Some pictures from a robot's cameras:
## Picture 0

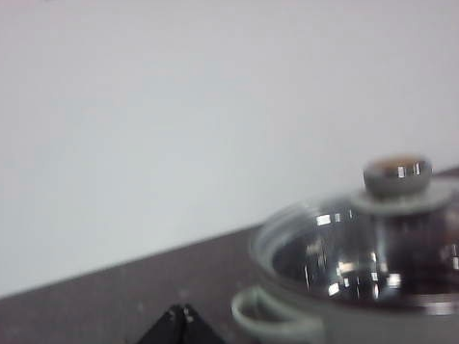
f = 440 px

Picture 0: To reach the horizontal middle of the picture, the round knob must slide left.
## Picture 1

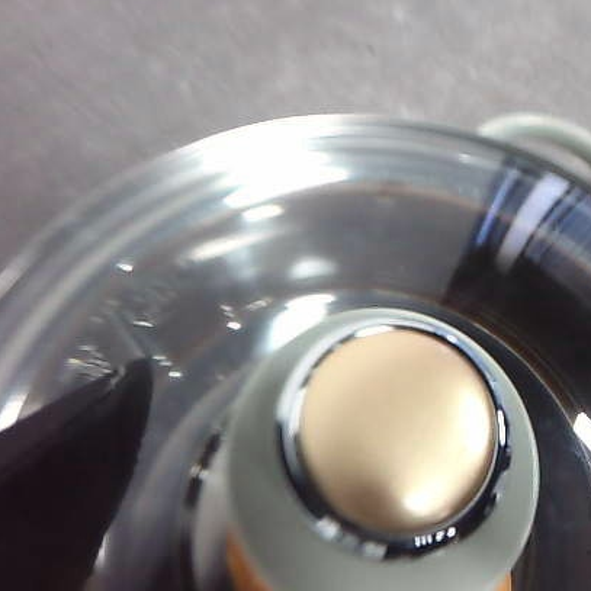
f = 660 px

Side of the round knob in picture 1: right.
